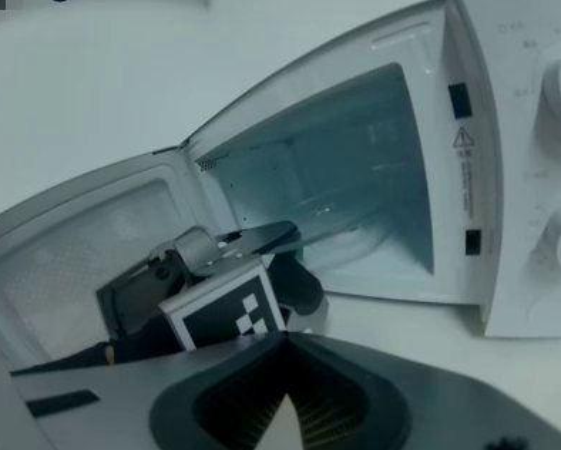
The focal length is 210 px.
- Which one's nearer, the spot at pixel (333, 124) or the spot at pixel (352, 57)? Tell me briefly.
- The spot at pixel (352, 57) is in front.
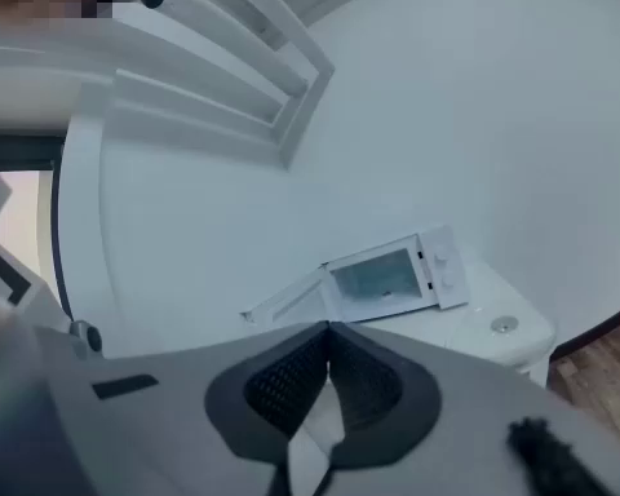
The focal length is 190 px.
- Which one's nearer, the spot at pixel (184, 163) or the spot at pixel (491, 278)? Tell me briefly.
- The spot at pixel (491, 278) is in front.
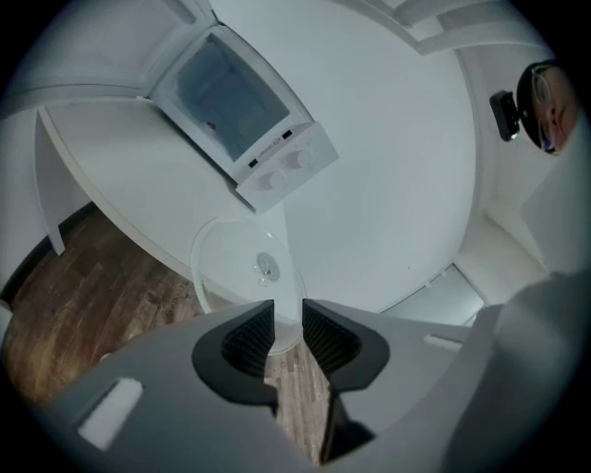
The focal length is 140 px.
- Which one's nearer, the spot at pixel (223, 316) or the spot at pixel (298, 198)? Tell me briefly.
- The spot at pixel (223, 316) is in front.
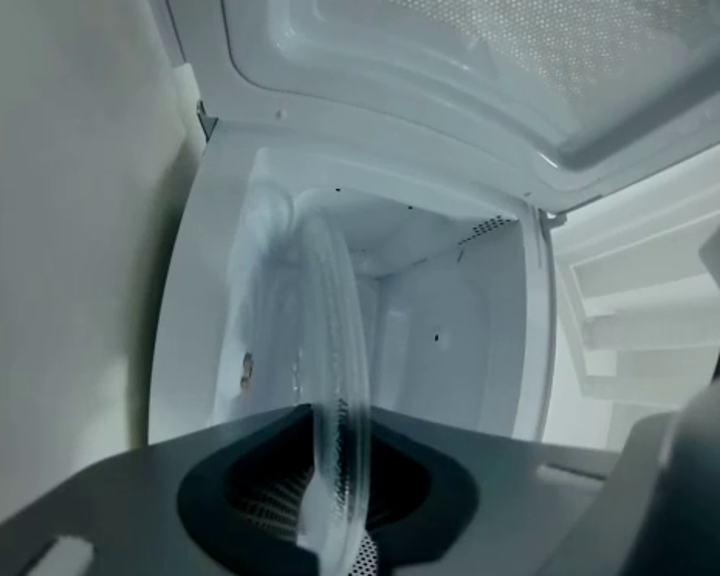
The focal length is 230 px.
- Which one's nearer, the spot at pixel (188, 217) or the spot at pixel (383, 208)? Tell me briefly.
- The spot at pixel (188, 217) is in front.
